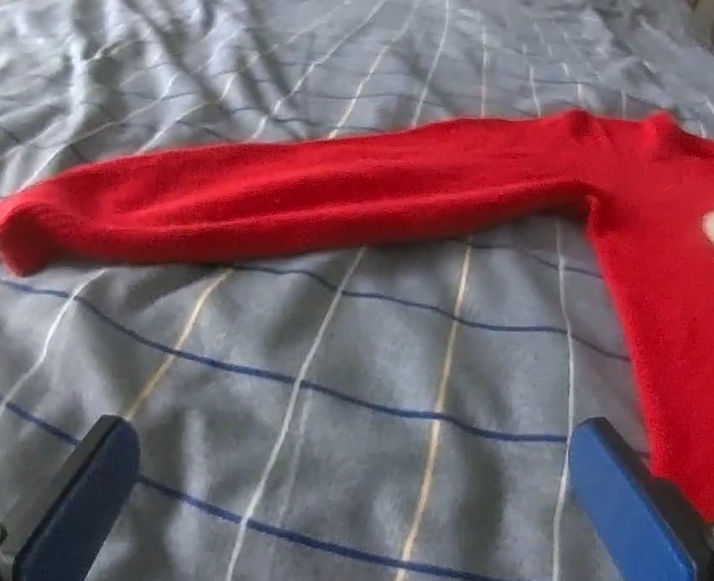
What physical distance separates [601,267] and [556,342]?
67 millimetres

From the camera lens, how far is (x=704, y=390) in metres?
0.179

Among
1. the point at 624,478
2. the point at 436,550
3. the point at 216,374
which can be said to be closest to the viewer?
the point at 624,478

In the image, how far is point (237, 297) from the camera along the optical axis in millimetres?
204

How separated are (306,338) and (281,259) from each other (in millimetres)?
45

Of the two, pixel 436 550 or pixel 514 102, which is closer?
pixel 436 550

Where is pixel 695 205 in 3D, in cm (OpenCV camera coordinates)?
(24.1, -5.9, 30.9)

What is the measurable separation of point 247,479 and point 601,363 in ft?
0.464

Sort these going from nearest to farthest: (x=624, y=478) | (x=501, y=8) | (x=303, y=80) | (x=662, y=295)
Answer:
(x=624, y=478) → (x=662, y=295) → (x=303, y=80) → (x=501, y=8)

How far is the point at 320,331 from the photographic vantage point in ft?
0.641

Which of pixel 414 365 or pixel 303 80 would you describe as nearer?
pixel 414 365

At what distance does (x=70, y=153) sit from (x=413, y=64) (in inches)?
12.21

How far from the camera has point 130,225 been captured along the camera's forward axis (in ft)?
0.702

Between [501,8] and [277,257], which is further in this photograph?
[501,8]

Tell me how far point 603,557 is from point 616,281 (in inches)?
5.23

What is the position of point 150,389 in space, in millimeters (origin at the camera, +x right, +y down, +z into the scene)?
(-71, 34, 166)

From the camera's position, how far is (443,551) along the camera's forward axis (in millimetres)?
141

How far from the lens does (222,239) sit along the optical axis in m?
0.215

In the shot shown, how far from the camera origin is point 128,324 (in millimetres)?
184

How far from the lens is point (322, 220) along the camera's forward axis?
0.225 metres

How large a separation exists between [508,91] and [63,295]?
1.294 feet

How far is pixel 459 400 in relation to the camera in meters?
0.175

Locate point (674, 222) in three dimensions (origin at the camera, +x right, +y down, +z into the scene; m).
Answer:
(0.201, -0.041, 0.283)
